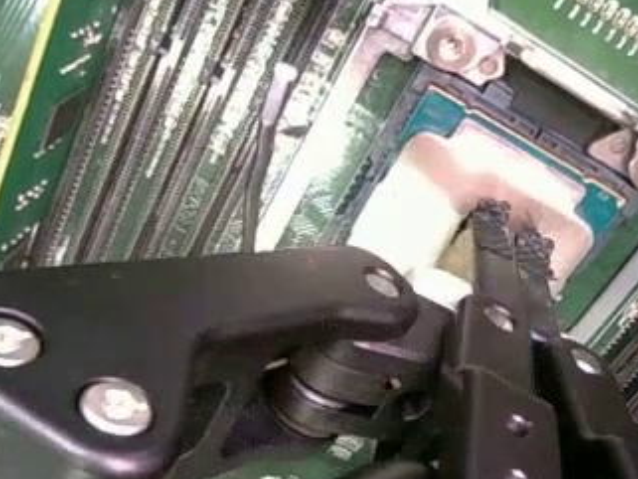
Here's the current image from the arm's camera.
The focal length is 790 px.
Operator: How much distance lies between pixel [305, 154] and pixel [233, 36], point to point in cm?
Robot: 2.5 centimetres
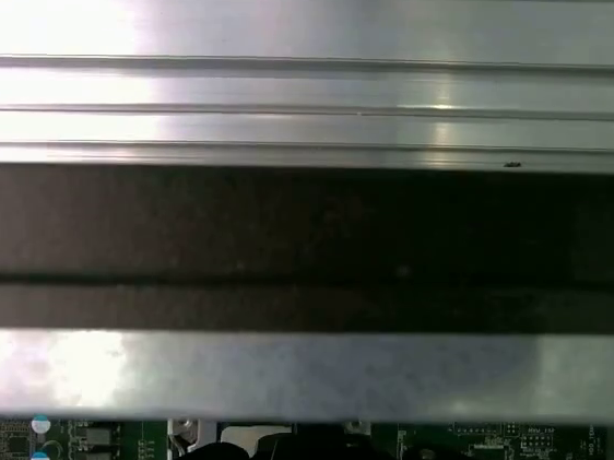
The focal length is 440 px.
Operator: How much distance lies between pixel [582, 99] and pixel [341, 133], point to point in cm?
Robot: 12.0 centimetres
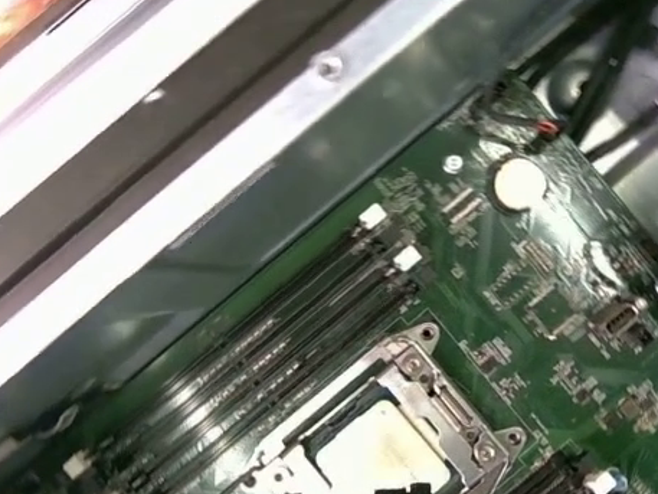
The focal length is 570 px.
Operator: How much distance lies between pixel [458, 126] and pixel [539, 487], point to point in cm?
Robot: 15.0 centimetres
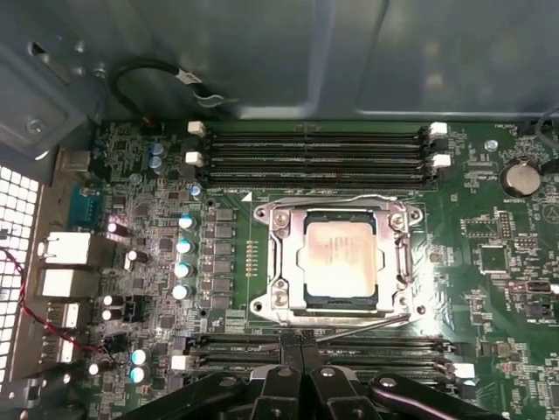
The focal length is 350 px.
Operator: How much distance lies between pixel [185, 338] and pixel [185, 132], point to point in cm?
Robot: 12.8 centimetres
